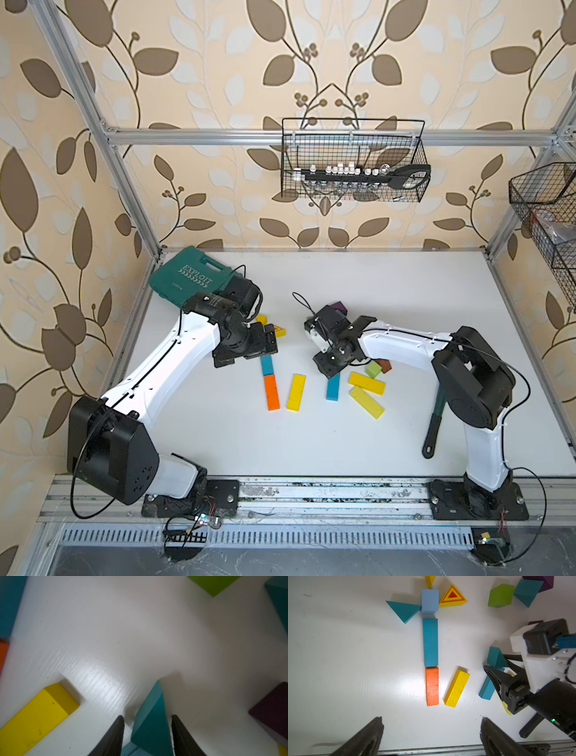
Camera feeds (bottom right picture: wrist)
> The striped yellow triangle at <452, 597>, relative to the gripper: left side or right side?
Right
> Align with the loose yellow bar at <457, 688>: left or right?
Right
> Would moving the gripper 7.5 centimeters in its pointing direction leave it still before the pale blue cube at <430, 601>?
Yes
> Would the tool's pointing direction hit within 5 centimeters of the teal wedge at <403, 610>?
No
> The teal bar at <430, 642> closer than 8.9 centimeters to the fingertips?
No
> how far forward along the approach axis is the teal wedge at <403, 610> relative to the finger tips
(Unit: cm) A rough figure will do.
13 centimeters
